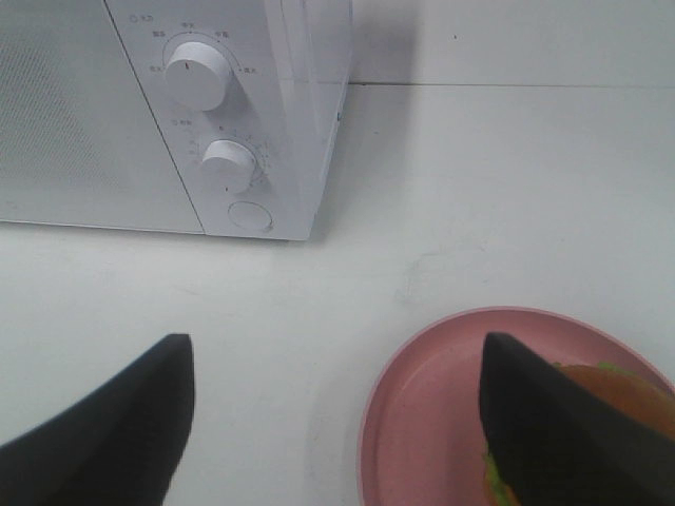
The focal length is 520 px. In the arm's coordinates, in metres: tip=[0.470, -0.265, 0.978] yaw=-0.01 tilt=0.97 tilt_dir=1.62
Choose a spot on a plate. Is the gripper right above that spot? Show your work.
Plate: at (422, 423)
Where the gripper would land: below the image
Gap right in the image: about 0.041 m
Gap up in the image: about 0.052 m
Image right, in the arm's axes = (cos(yaw), sin(yaw)) = (cos(-0.01), sin(-0.01)) = (1.000, -0.010)
Image up, in the arm's axes = (-sin(yaw), cos(yaw)) = (0.010, 1.000)
Move = gap right * image right + gap up * image up = 0.041 * (1.000, -0.010) + 0.052 * (0.010, 1.000) = (0.042, 0.052) m
Target = tip + move = (0.470, -0.265) + (0.042, 0.052) = (0.512, -0.213) m
Length of the move = sqrt(0.042^2 + 0.052^2) = 0.067 m
Lined up (within 0.02 m)? 0.067 >= 0.02, so no
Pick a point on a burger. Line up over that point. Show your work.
Burger: at (624, 387)
Where the gripper would land: below the image
Gap right in the image: about 0.133 m
Gap up in the image: about 0.042 m
Image right, in the arm's axes = (cos(yaw), sin(yaw)) = (cos(-0.01), sin(-0.01)) = (1.000, -0.010)
Image up, in the arm's axes = (-sin(yaw), cos(yaw)) = (0.010, 1.000)
Move = gap right * image right + gap up * image up = 0.133 * (1.000, -0.010) + 0.042 * (0.010, 1.000) = (0.133, 0.041) m
Target = tip + move = (0.470, -0.265) + (0.133, 0.041) = (0.603, -0.224) m
Length of the move = sqrt(0.133^2 + 0.041^2) = 0.139 m
Lined up already (within 0.02 m)? 0.139 >= 0.02, so no
